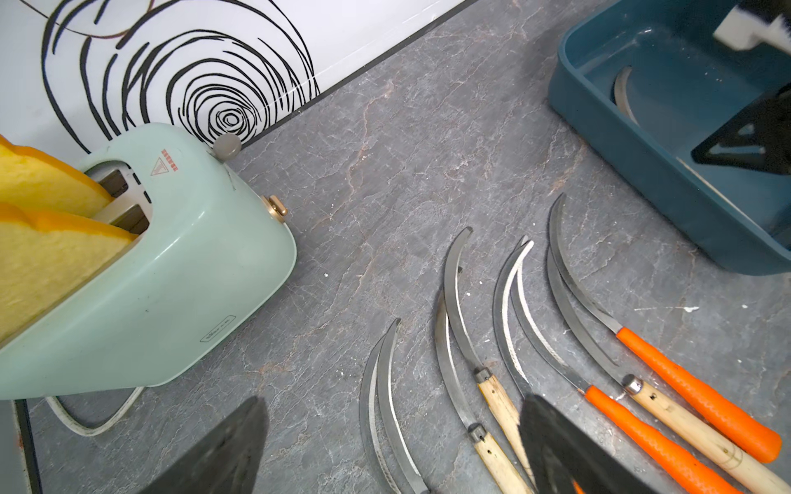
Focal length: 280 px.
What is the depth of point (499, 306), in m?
0.323
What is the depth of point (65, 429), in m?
0.320
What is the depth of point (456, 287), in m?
0.327
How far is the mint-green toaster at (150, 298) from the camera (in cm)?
24.7
